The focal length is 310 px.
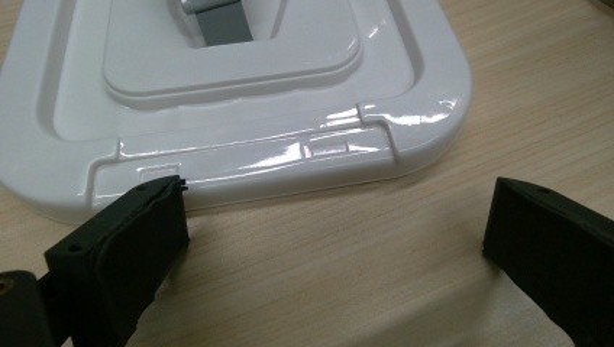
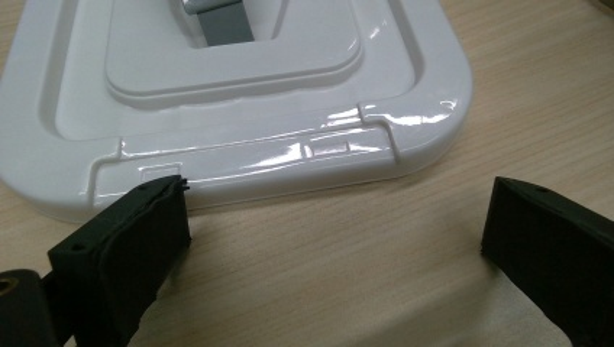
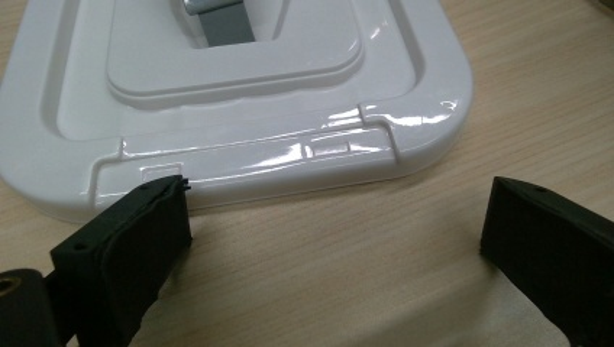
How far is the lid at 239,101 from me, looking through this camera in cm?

That's 11.6 cm.

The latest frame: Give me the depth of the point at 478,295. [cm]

About 9.2 cm from the camera.

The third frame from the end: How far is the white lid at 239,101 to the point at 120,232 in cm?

It comes to 6.6 cm.

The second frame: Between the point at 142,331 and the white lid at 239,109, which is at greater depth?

The white lid at 239,109 is deeper.

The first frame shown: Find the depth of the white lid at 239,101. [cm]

11.5 cm or so.

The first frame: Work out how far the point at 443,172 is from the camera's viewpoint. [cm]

It's about 10.9 cm away.

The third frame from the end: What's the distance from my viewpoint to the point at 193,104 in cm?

11.4 cm, roughly.

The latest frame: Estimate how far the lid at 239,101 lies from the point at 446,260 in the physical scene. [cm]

My estimate is 8.9 cm.

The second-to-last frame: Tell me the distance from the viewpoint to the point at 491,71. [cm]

12.8 cm, roughly.

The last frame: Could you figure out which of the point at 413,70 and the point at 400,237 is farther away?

I'd go with the point at 413,70.

